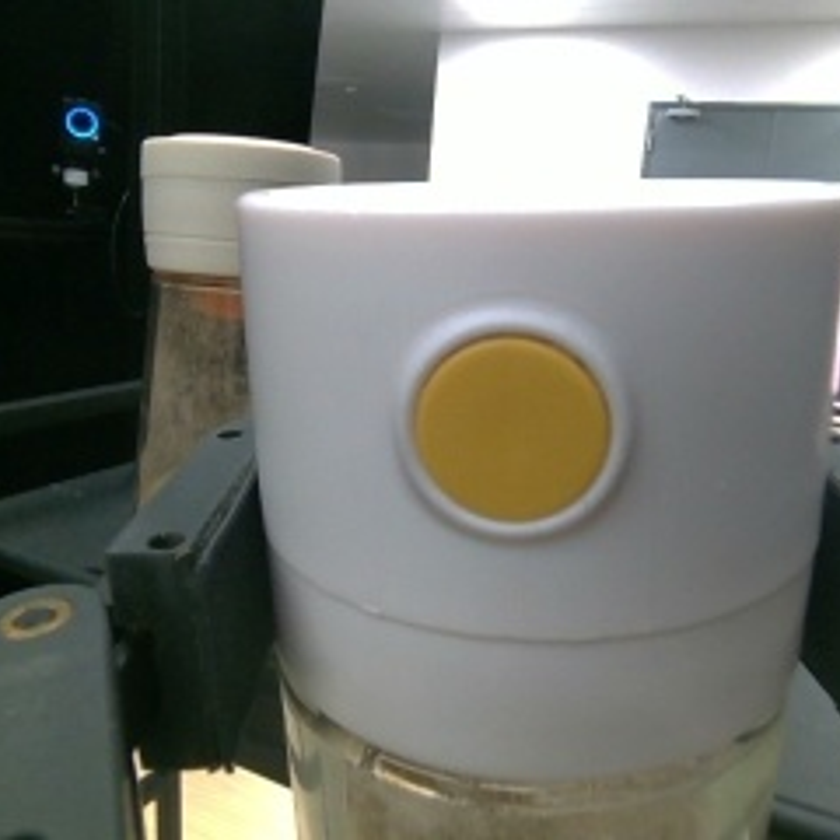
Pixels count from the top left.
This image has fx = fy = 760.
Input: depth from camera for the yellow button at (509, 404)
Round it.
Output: 5 cm
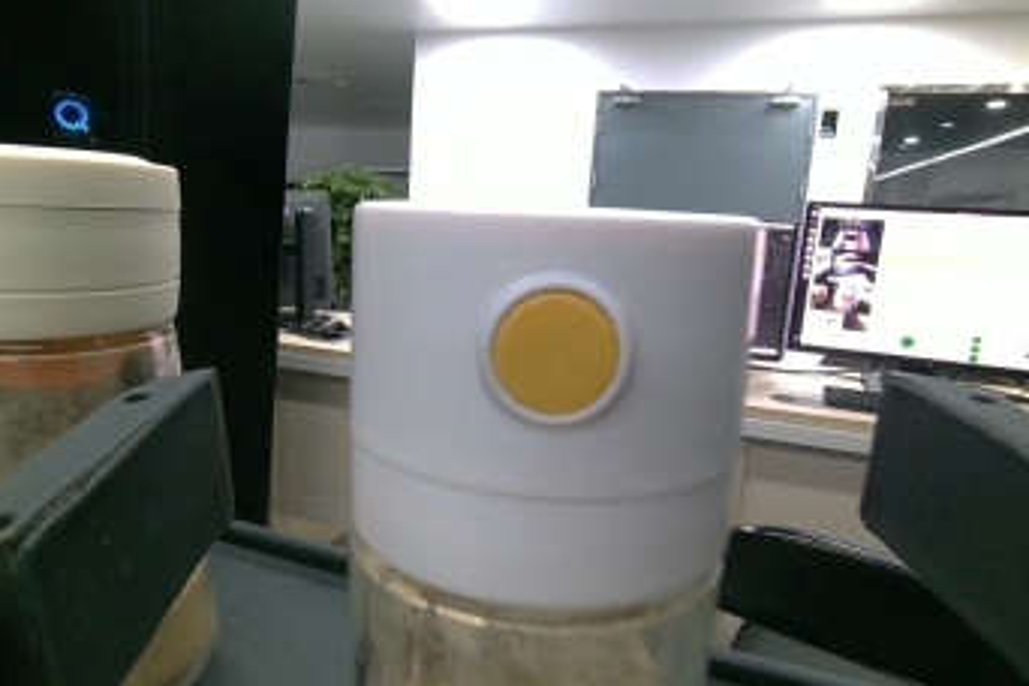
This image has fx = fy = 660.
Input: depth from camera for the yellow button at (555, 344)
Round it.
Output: 8 cm
